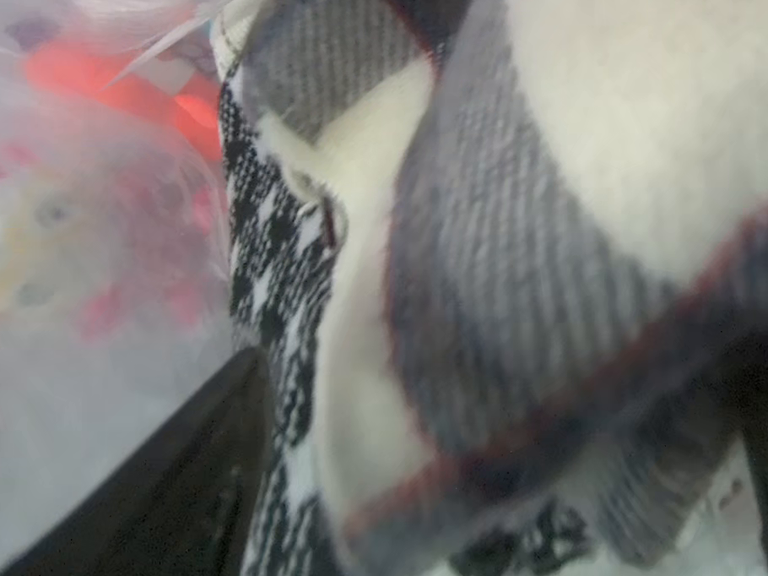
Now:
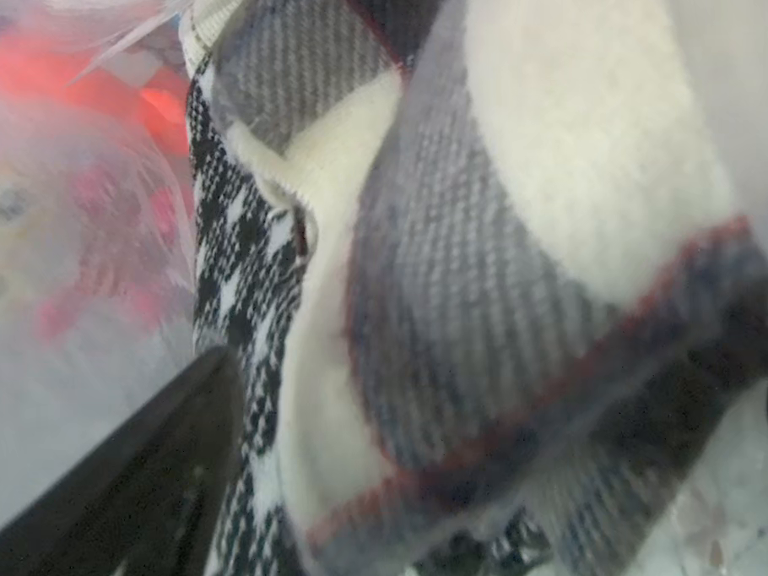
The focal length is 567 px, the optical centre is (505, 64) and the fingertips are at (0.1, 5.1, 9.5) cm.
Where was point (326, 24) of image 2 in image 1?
[356, 13]
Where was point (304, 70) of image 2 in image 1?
[334, 60]
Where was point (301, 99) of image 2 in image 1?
[332, 89]
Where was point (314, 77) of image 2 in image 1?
[344, 66]
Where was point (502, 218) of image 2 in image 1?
[553, 192]
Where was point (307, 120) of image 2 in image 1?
[337, 110]
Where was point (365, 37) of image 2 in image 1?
[394, 26]
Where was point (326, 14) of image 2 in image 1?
[356, 3]
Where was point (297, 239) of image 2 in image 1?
[326, 233]
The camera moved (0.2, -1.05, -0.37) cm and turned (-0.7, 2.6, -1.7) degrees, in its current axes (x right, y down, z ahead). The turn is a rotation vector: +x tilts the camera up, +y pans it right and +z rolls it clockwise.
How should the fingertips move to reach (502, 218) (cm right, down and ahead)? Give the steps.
Match in image 1: (553, 192)
Lens distortion: small, but non-square pixels can throw off triangulation
Depth by eye ≈ 8.9 cm
Right of the camera ≈ 0.0 cm
Down from the camera ≈ 2.2 cm
Offset = (right, down, depth) - fingertips = (0.0, 2.2, 8.9) - (0.1, 5.1, 9.5) = (-0.1, -2.9, -0.6) cm
Between the fingers? no
